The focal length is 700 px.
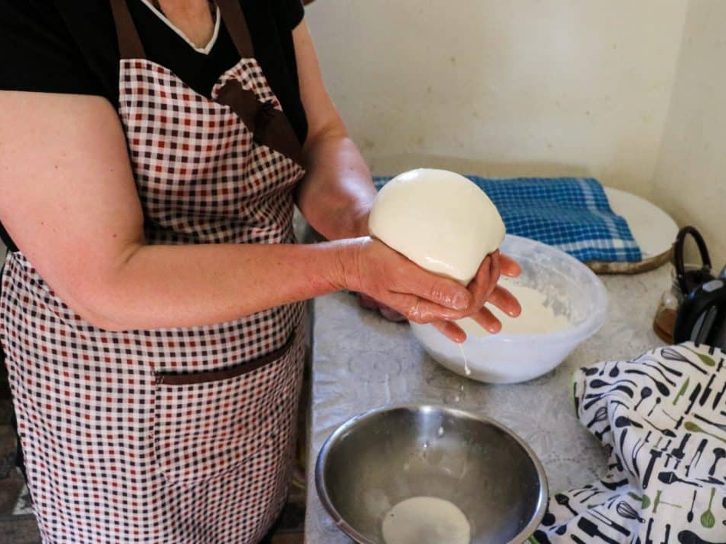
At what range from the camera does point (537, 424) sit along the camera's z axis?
1069 millimetres

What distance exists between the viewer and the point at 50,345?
2.90 feet

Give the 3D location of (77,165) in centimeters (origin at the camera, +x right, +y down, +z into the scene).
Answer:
(-28, -11, 69)

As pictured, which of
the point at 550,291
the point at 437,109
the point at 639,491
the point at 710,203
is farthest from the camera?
the point at 437,109

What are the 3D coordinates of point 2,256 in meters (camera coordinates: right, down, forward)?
(-0.98, -0.04, 1.90)

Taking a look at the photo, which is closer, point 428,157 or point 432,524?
point 432,524

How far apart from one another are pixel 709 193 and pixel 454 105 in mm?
679

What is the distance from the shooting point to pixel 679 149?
5.74ft

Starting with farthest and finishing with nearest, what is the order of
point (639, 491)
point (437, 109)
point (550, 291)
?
point (437, 109) > point (550, 291) > point (639, 491)

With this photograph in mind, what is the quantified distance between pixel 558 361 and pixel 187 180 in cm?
65

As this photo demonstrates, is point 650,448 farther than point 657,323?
No

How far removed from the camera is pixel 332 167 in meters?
1.07

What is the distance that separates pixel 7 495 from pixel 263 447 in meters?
1.26

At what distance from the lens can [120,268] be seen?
74 cm

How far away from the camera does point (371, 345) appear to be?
124 centimetres

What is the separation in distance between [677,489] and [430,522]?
0.30 m

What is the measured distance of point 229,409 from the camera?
38.0 inches

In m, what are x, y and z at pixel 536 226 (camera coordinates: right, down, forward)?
(0.39, -0.10, 1.58)

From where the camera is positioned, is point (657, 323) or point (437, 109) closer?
point (657, 323)

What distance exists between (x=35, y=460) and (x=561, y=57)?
1.52 metres

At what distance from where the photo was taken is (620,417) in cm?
92

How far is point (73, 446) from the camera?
0.94 metres

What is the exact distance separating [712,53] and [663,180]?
366 mm
